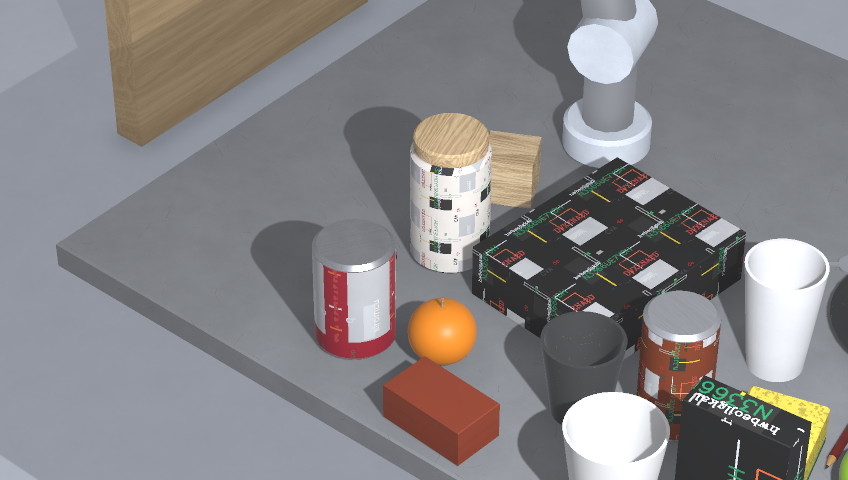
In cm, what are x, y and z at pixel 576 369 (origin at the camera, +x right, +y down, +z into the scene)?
(12.9, 11.0, 200.3)

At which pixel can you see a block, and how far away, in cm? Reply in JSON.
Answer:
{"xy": [514, 168], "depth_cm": 227.6}

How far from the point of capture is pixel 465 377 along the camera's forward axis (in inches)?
83.22

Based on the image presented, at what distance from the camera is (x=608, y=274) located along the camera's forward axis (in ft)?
7.01

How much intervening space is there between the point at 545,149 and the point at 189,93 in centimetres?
150.3

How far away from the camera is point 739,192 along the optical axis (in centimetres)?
232.5

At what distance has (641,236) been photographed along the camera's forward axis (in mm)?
2178

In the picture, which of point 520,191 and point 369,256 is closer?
point 369,256

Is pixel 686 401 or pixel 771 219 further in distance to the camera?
pixel 771 219

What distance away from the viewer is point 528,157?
228.4 centimetres

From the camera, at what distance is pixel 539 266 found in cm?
214.4

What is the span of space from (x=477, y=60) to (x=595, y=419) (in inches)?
25.26

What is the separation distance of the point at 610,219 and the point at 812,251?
20.9 centimetres

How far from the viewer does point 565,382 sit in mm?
2021

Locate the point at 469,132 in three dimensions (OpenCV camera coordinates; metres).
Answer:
(0.042, -0.098, 2.165)

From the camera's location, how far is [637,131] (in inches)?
92.29

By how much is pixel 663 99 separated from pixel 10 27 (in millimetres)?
1851

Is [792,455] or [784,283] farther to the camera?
[784,283]
